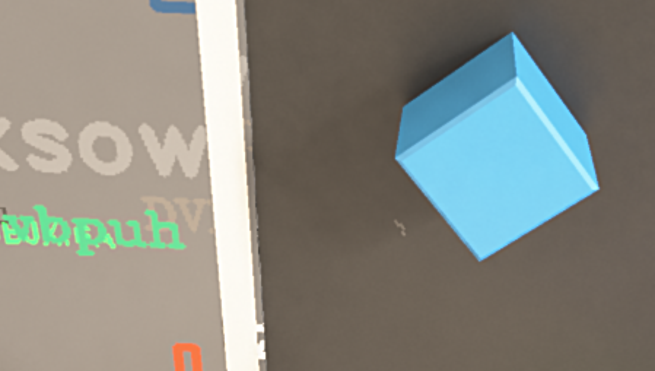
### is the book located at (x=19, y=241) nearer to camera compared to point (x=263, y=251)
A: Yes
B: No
A

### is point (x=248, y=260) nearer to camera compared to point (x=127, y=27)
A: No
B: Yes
A

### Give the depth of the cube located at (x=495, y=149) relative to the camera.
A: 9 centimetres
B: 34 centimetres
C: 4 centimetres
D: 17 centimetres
D

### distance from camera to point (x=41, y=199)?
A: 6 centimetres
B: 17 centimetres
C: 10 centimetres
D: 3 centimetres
B

